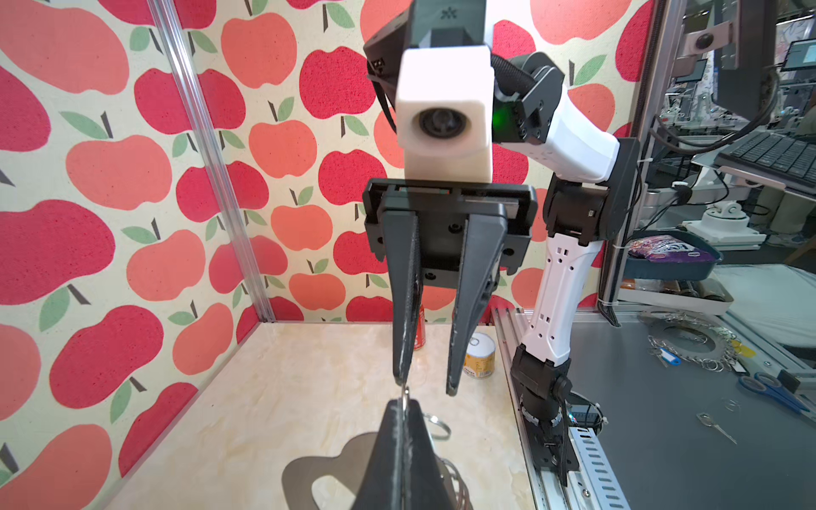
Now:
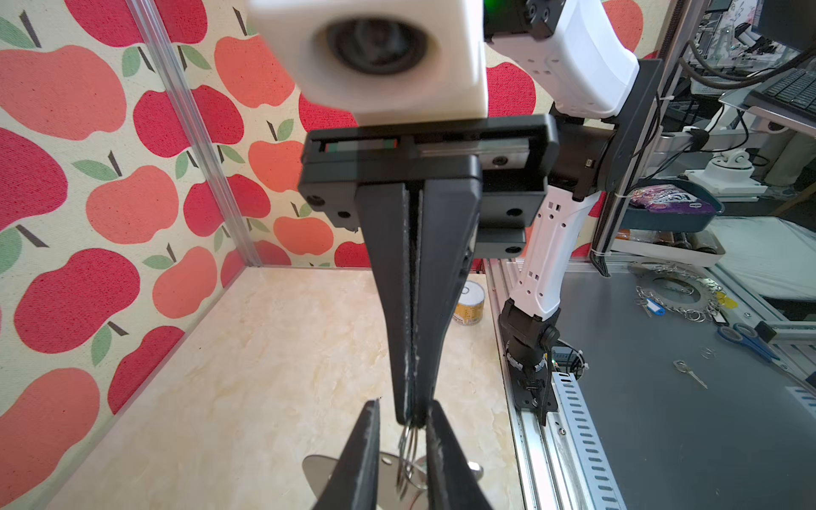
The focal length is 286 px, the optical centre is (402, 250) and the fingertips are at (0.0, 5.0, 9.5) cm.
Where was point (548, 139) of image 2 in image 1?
[530, 200]
